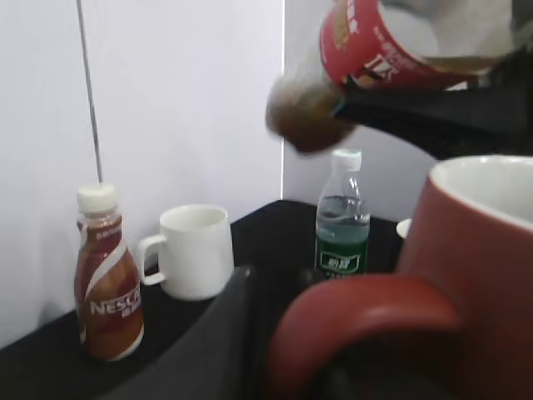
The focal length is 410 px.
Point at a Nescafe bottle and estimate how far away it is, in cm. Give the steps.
Position in the image: (107, 276)
Opposite edges: (97, 185), (114, 360)
Span in pixels = sqrt((114 - 97)^2 + (360 - 185)^2) = 176 px
Real span: about 16.1 cm
Distance from the camera = focal length * real span / span in pixels = 410 * 16.1 / 176 = 37.5 cm
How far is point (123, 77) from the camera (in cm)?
48.0
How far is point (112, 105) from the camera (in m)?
0.471
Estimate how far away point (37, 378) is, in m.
0.360
